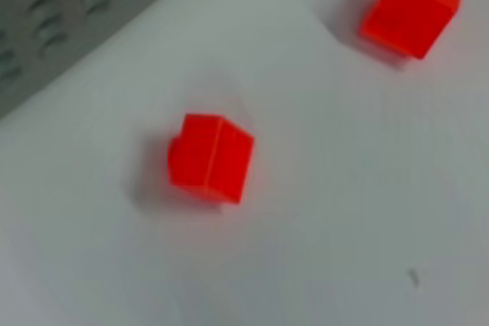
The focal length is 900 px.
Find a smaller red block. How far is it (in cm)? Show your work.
Position in the image: (208, 160)
Edge pixels: (200, 197), (218, 116)
Span in pixels = √((218 − 200)² + (197 − 116)²) = 83 px
Physical span ≈ 1.7 cm
Depth = focal length × physical span ÷ span in pixels = 900 × 1.7 ÷ 83 = 18.4 cm
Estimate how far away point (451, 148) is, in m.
0.204
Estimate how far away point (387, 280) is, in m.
0.198
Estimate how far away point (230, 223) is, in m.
0.199
